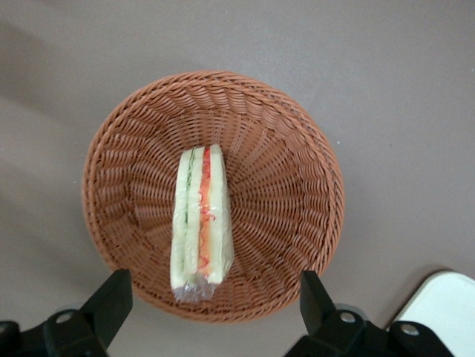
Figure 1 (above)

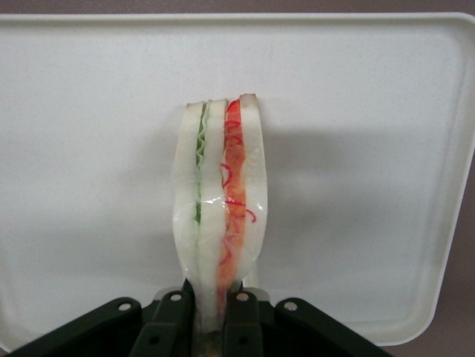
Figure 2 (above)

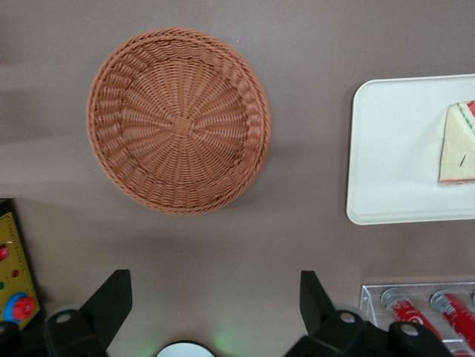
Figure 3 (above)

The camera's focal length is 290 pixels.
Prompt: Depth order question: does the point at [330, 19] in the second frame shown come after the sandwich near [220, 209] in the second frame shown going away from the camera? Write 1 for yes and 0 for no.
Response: 1

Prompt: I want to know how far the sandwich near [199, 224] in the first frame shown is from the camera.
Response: 272 mm

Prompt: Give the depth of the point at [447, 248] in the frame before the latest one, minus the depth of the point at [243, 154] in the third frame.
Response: -263 mm

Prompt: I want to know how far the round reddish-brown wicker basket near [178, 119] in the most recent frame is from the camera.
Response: 489 mm

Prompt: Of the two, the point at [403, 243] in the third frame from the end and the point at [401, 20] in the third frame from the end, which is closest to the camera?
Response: The point at [401, 20] in the third frame from the end

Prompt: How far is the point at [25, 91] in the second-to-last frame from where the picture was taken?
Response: 193 mm

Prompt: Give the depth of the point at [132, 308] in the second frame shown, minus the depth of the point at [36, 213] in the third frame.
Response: -452 mm

